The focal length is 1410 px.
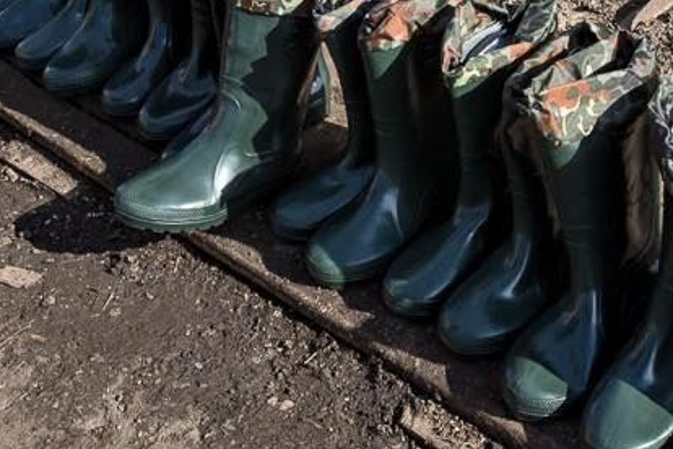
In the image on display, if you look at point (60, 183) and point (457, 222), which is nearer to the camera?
point (457, 222)

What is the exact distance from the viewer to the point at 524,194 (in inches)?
93.4

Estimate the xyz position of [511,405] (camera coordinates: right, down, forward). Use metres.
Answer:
(0.29, 0.30, 2.35)

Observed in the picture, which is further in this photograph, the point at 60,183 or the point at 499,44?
the point at 60,183

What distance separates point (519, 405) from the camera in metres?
2.34

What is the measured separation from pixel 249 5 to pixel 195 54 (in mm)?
431

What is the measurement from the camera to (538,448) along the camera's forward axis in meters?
2.33

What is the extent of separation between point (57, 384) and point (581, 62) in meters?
1.15

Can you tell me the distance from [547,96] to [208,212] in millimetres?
863

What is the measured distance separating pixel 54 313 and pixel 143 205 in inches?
11.4

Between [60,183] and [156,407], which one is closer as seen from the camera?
[156,407]

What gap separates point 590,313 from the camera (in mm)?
2339

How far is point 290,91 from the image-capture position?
9.12ft

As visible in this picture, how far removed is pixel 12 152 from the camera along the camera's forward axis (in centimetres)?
328

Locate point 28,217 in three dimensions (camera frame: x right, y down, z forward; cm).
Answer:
(-67, -2, 310)

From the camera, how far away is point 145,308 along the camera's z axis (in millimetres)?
2804

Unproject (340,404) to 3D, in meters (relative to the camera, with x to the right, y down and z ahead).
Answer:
(0.01, 0.32, 2.54)

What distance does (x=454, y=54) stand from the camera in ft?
7.77

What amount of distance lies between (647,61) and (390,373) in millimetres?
730

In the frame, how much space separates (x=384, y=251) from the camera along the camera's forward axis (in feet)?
8.63

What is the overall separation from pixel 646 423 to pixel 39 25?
6.29 feet
